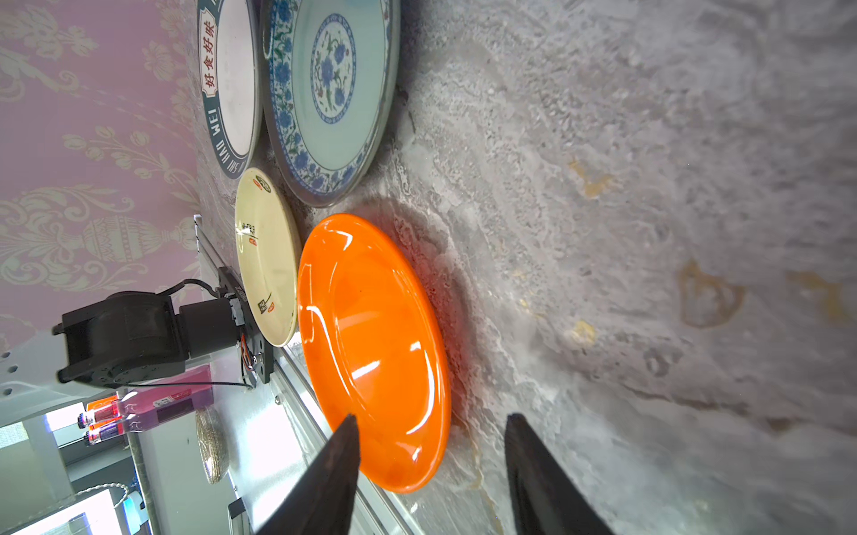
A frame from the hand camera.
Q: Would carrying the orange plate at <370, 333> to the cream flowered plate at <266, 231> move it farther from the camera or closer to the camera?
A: farther
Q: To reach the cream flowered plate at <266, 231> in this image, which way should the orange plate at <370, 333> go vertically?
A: up
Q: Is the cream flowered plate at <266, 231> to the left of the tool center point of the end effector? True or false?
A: true
